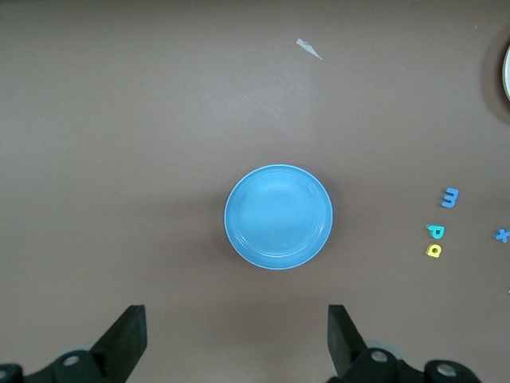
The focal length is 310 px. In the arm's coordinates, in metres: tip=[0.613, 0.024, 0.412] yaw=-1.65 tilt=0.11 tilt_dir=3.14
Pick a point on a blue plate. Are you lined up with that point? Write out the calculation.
Blue plate: at (279, 211)
Where the gripper would land: (249, 184)
Error right in the picture ≈ 0.053 m
Error up in the picture ≈ -0.052 m
Picture right, in the arm's axes = (cos(yaw), sin(yaw)) = (cos(-1.65), sin(-1.65)) = (-0.079, -0.997)
Picture up, in the arm's axes = (-sin(yaw), cos(yaw)) = (0.997, -0.079)
Move = error right × picture right + error up × picture up = 0.053 × (-0.079, -0.997) + (-0.052) × (0.997, -0.079) = (-0.056, -0.049) m
New position = tip + move = (0.613, 0.024) + (-0.056, -0.049) = (0.557, -0.025) m
Length of the move = √((-0.056)² + (-0.049)²) = 0.074 m
Lined up (within 0.02 m)? 0.074 ≥ 0.02, so no
